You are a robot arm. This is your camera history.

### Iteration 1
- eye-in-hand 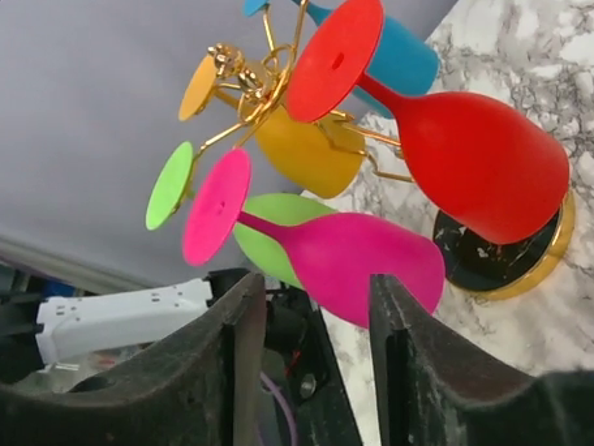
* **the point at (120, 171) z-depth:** 84.3 cm
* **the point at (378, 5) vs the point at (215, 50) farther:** the point at (215, 50)
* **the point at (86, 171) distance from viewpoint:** 83.1 cm

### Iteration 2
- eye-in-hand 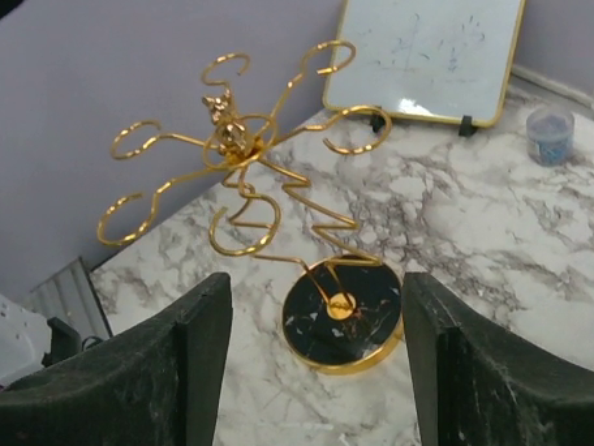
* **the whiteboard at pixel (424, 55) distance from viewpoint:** 76.9 cm

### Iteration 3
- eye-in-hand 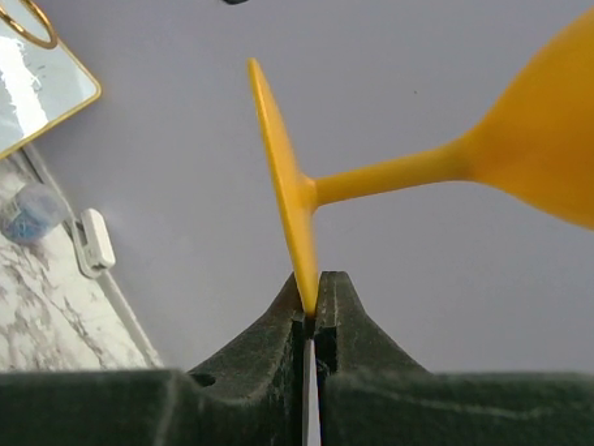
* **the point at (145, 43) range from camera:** 76.4 cm
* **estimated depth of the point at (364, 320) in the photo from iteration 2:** 58.6 cm
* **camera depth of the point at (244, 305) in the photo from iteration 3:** 70.5 cm
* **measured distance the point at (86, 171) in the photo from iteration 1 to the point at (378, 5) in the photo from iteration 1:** 69.2 cm
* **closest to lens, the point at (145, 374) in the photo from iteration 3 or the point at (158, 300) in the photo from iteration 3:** the point at (145, 374) in the photo from iteration 3
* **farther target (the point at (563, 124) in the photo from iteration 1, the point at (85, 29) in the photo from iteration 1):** the point at (85, 29) in the photo from iteration 1
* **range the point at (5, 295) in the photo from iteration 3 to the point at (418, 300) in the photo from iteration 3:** 47.0 cm
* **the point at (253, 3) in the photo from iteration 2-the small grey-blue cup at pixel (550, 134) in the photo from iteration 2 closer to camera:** the small grey-blue cup at pixel (550, 134) in the photo from iteration 2
